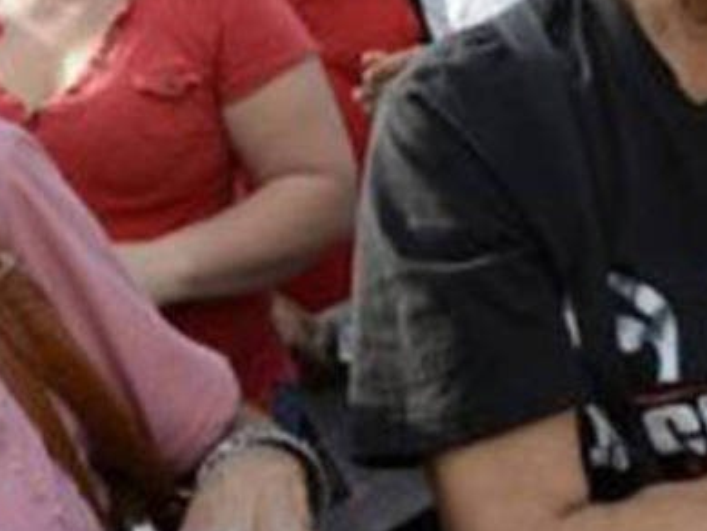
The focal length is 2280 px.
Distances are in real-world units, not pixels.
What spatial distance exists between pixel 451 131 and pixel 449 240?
8cm

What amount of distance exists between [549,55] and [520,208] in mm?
132

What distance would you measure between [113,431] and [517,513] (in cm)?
31

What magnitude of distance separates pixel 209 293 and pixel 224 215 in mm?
117

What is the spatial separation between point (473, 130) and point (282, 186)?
145 cm

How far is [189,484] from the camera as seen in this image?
1.82 metres

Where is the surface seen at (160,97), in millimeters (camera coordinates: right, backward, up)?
(-264, -3118, 231)

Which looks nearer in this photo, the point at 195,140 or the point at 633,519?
the point at 633,519

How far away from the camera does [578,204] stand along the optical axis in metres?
1.73

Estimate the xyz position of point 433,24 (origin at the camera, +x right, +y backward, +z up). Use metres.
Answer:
(0.11, -3.29, 0.35)

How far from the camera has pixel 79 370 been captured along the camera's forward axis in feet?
5.65

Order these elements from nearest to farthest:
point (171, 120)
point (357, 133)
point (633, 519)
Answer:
point (633, 519)
point (171, 120)
point (357, 133)

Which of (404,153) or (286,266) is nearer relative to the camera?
(404,153)

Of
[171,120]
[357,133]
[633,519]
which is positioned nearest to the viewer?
[633,519]

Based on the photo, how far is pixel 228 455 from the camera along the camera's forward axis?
5.94 feet

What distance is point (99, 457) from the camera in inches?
69.6

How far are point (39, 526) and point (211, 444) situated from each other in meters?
0.22

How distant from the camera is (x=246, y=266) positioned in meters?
3.12

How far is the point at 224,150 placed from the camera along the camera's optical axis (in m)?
3.22

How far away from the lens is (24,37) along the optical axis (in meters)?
3.19

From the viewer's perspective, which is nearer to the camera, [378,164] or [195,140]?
[378,164]

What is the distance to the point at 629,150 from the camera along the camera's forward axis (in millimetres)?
1767

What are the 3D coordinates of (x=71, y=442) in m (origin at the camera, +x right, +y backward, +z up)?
(-0.21, -1.72, -0.13)
